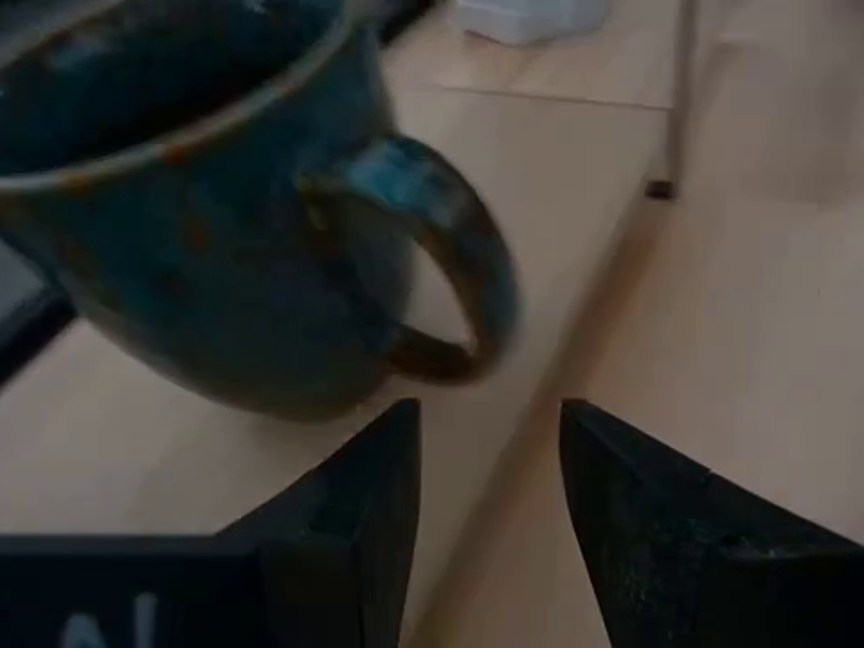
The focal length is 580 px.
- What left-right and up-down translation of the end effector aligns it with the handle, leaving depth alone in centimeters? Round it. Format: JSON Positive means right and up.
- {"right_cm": -2, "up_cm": 4}
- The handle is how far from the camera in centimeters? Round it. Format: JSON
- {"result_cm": 10}
